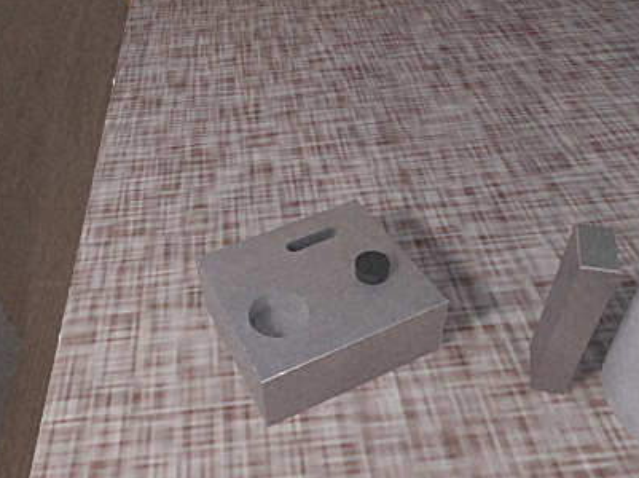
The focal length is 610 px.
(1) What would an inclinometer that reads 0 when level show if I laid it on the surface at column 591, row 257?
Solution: Around 0°
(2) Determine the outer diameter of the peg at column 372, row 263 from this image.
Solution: Around 1.8 centimeters
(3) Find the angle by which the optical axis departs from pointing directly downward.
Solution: Around 46°
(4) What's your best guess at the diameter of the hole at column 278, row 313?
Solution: Around 3.0 centimeters
